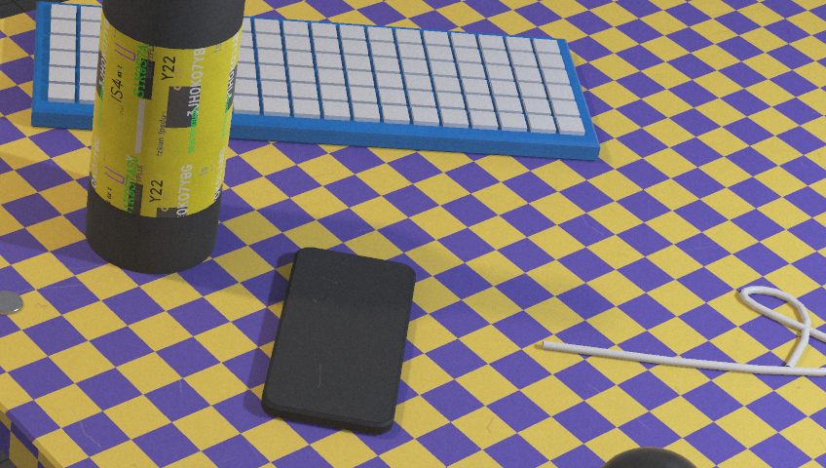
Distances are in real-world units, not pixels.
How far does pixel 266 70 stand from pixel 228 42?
0.230m

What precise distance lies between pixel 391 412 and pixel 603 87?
39.8 centimetres

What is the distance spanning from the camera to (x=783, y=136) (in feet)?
4.793

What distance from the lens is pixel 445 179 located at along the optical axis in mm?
1358

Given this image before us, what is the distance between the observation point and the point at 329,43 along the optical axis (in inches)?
56.54

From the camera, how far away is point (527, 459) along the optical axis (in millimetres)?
1158

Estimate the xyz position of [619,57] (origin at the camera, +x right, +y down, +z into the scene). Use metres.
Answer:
(0.143, -0.122, 1.512)

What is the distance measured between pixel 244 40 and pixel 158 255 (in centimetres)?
24.0

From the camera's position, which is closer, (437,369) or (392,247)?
(437,369)

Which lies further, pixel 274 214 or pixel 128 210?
pixel 274 214

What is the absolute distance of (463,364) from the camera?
3.984ft

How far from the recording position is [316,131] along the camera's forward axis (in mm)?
1361

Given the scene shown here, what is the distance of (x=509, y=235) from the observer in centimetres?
132.1

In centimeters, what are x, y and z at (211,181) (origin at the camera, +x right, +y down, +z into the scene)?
(-11.2, -2.9, 122.0)

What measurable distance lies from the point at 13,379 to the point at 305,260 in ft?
0.634

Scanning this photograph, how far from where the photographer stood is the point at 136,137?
1.184 metres

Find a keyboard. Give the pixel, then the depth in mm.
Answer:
[356, 86], 1401 mm

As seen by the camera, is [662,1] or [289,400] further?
[662,1]
